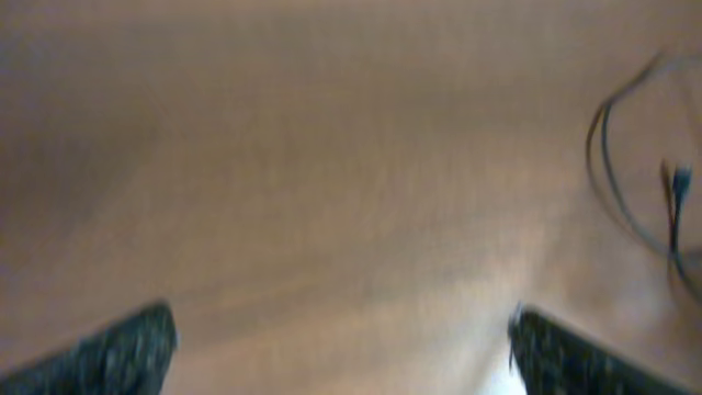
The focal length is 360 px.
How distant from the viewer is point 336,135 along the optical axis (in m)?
0.307

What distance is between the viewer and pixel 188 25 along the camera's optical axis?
0.308 metres

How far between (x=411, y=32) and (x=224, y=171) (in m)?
0.220

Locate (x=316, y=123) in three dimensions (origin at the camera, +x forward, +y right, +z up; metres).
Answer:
(0.307, -0.030, 0.064)

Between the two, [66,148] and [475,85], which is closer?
[66,148]

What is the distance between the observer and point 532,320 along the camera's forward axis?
3.49 inches

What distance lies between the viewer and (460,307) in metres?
0.291

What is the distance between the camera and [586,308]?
30.9 centimetres

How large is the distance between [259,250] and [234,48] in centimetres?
17.8

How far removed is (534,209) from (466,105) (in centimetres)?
11.3

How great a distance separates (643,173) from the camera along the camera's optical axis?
0.350 metres

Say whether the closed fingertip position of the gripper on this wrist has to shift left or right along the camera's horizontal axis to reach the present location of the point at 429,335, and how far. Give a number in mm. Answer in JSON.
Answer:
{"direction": "right", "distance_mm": 63}

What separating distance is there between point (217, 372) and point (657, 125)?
47.3cm

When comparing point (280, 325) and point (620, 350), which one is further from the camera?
point (620, 350)

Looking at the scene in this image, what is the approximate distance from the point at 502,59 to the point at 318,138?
0.205 metres

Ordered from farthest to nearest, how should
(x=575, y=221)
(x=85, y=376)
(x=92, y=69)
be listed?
1. (x=575, y=221)
2. (x=92, y=69)
3. (x=85, y=376)

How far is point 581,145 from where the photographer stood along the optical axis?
34.5 centimetres

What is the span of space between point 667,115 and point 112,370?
1.637 ft

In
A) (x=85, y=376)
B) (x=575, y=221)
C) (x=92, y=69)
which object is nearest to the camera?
(x=85, y=376)

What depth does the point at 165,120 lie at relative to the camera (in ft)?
0.941

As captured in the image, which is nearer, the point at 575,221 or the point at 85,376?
the point at 85,376

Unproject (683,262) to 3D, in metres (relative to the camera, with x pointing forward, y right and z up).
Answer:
(0.334, 0.315, -0.061)

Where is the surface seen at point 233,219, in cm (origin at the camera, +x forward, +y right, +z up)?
(27.8, -9.3, -1.7)

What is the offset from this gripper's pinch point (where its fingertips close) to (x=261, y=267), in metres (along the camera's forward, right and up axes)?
(0.178, -0.068, -0.019)

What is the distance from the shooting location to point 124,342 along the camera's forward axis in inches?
2.85

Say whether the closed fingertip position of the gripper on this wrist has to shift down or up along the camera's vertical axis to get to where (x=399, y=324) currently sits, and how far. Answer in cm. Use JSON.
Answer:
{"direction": "down", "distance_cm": 6.6}

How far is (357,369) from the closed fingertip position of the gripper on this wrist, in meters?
0.198
